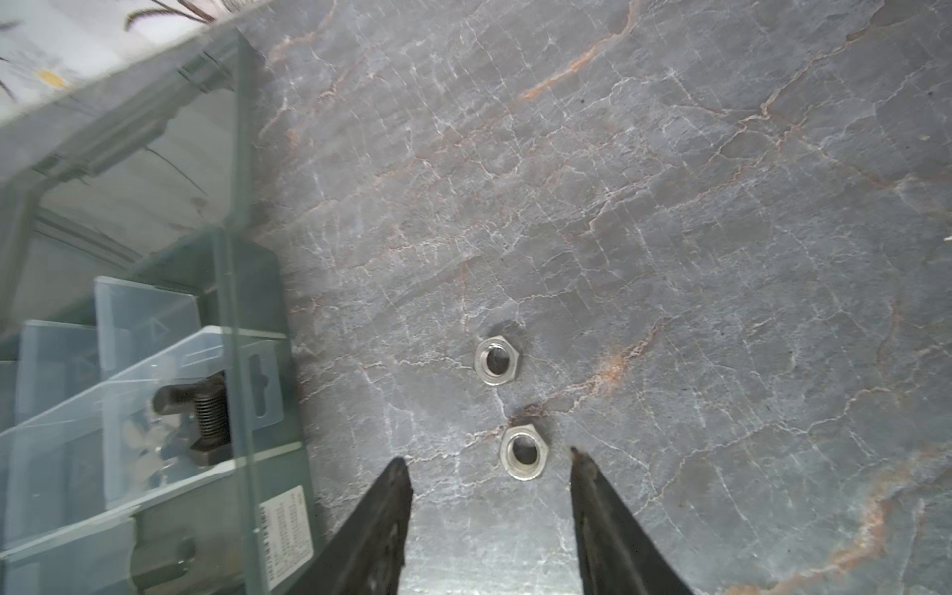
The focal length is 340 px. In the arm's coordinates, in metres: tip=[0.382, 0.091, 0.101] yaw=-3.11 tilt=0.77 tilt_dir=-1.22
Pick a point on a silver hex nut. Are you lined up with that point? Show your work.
Silver hex nut: at (522, 452)
Where the gripper would land, going straight down: (530, 435)
Offset right in the picture: about -0.007 m
Offset up in the picture: about -0.011 m
Picture right, in the arm's axes = (cos(yaw), sin(yaw)) = (cos(-3.11), sin(-3.11)) = (-1.000, -0.032)
Picture up, in the arm's axes = (-sin(yaw), cos(yaw)) = (0.032, -1.000)
Move = offset right * picture right + offset up * picture up = -0.007 * (-1.000, -0.032) + (-0.011) * (0.032, -1.000) = (0.007, 0.011) m
New position = tip + move = (0.382, 0.091) + (0.007, 0.011) = (0.389, 0.102) m
Length of the move = sqrt(0.007^2 + 0.011^2) = 0.013 m
Lined up (within 0.02 m)? 0.013 < 0.02, so yes
